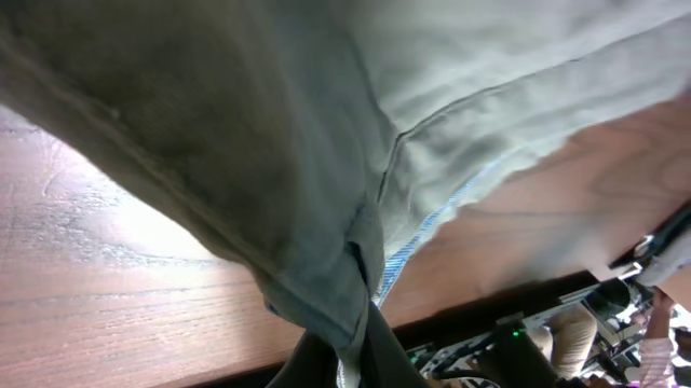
Tell me the distance from the viewpoint to pixel [531, 129].
1: 29cm 2: 18cm 3: 12cm
2
What's the length of the vector from pixel [423, 243] to pixel [574, 215]?
1: 43cm 2: 17cm 3: 67cm 4: 27cm
2
Please estimate how far pixel [477, 366] lies from pixel [178, 229].
1: 39cm 2: 147cm 3: 60cm 4: 94cm
1
Give me the range from the camera to pixel [457, 277].
1: 18cm 2: 30cm
2
